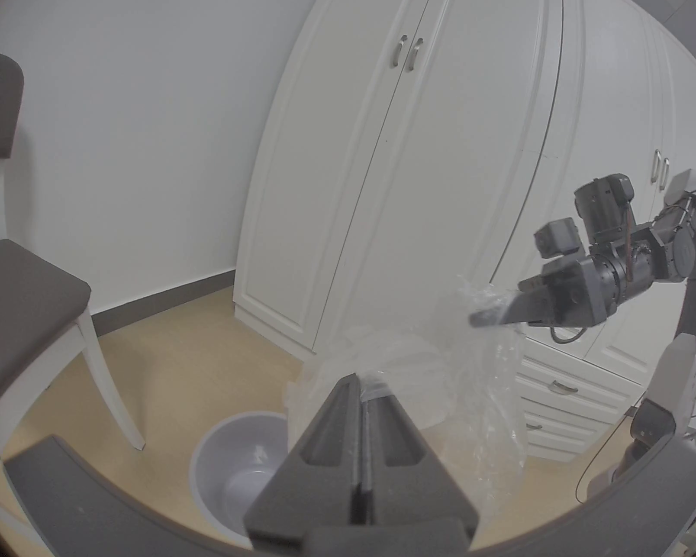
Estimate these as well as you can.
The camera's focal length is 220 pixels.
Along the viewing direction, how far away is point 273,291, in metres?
0.774 m
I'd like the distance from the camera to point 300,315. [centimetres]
75.4 cm
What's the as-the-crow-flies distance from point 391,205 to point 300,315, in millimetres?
462 mm
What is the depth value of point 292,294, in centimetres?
74.4 cm
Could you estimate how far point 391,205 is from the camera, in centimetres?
55.1 cm
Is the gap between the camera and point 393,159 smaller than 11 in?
no
